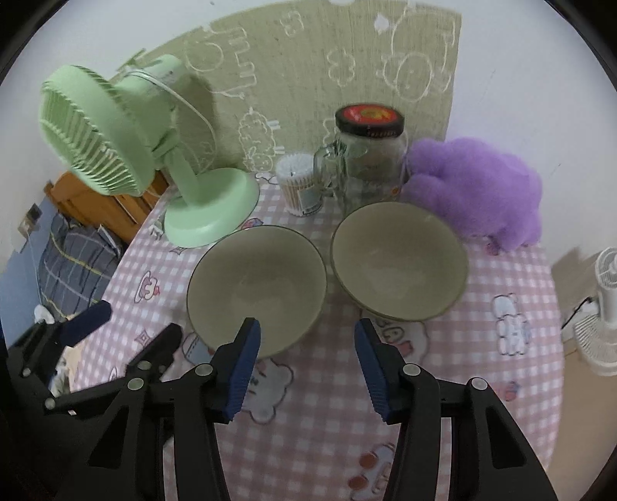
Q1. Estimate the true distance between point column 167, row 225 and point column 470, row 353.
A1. 44.9 cm.

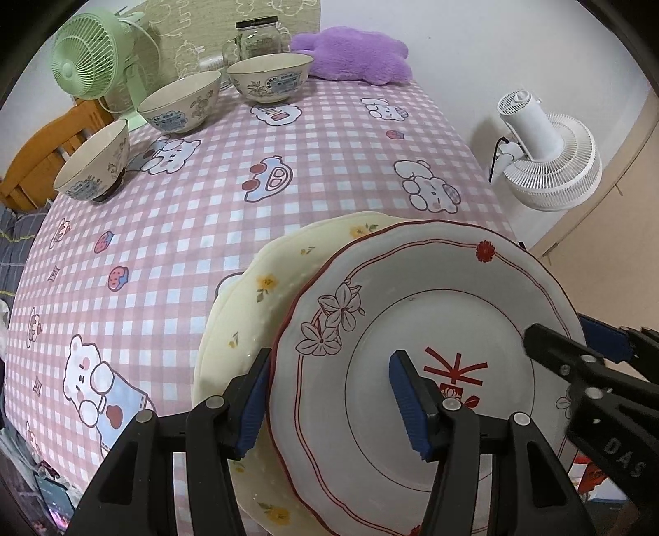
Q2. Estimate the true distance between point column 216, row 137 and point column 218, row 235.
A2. 16.7 cm.

